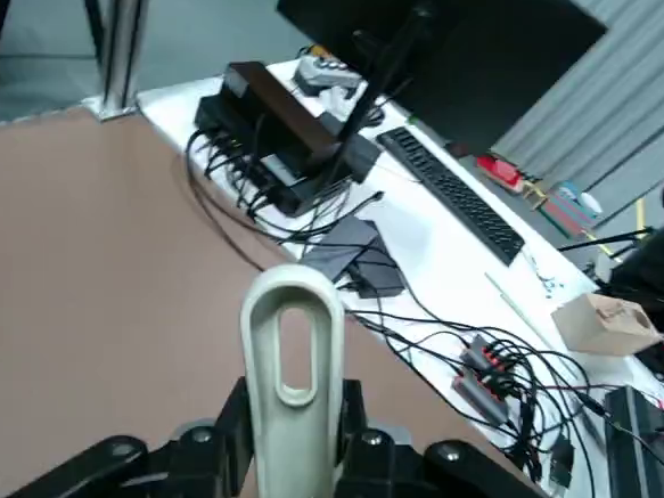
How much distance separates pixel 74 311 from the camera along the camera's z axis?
0.501 m

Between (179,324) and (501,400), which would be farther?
(501,400)

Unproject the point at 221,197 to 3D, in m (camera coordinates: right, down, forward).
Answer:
(-0.182, -0.084, 0.727)

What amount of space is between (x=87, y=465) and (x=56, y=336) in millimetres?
455

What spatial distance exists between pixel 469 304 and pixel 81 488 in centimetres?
84.2

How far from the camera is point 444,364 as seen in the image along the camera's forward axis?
73.1 centimetres

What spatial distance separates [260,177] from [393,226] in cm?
29.8

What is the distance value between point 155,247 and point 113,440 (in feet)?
1.773

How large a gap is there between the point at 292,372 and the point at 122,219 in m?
0.317

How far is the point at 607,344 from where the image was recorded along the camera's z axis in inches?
36.79

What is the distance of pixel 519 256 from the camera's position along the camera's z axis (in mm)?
1075

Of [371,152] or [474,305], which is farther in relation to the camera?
[371,152]

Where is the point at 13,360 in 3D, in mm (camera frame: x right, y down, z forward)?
(-327, 115, 441)

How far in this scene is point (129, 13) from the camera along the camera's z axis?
2.066 feet

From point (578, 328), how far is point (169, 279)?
2.694ft

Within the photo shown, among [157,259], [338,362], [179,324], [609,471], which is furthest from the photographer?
[609,471]

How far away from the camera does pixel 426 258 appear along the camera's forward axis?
0.892 m

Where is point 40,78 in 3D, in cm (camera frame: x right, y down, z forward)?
(-127.3, -74.7, 190.8)

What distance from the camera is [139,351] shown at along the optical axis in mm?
508

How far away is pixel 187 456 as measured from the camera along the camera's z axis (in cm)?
10.0

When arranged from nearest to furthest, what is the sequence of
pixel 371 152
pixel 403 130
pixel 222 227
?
pixel 222 227
pixel 371 152
pixel 403 130

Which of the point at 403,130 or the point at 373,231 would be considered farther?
the point at 403,130

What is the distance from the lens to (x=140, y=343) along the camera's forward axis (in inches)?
20.24
